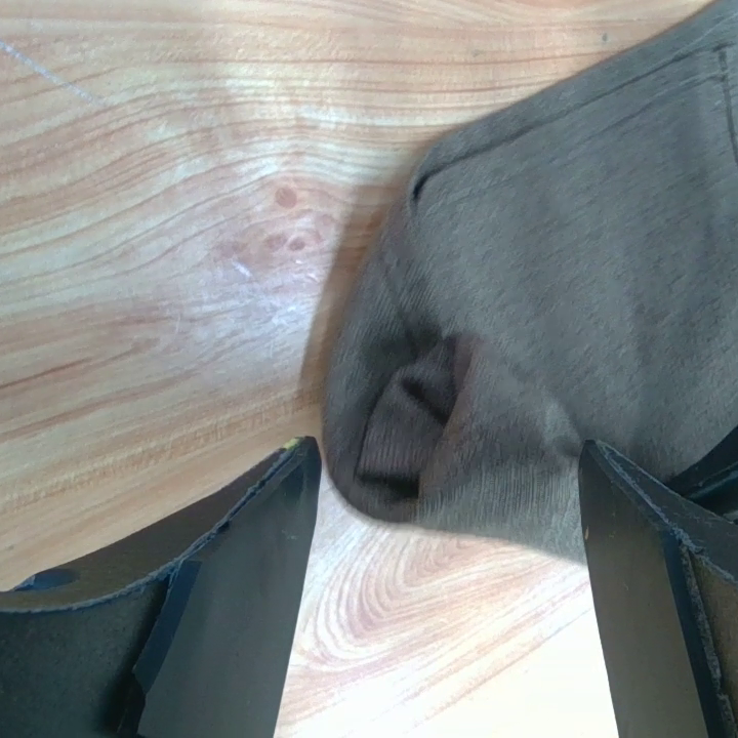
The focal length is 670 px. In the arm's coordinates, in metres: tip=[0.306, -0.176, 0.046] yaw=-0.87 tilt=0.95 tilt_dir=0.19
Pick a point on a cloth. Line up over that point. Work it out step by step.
Cloth: pixel (572, 316)
Going straight down, the gripper lands at: (370, 434)
Gap right in the image ≈ 0.075 m
Gap up in the image ≈ 0.033 m
Image right, in the arm's axes = (cos(yaw), sin(yaw)) = (cos(-0.87), sin(-0.87)) = (0.645, -0.764)
Image up, in the arm's axes = (-sin(yaw), cos(yaw)) = (0.764, 0.645)
Move = gap right * image right + gap up * image up = 0.075 * (0.645, -0.764) + 0.033 * (0.764, 0.645) = (0.074, -0.036) m
New position = tip + move = (0.306, -0.176) + (0.074, -0.036) = (0.380, -0.212) m
Length of the move = sqrt(0.074^2 + (-0.036)^2) = 0.082 m
Lined up to begin with (within 0.02 m)? 0.082 >= 0.02, so no
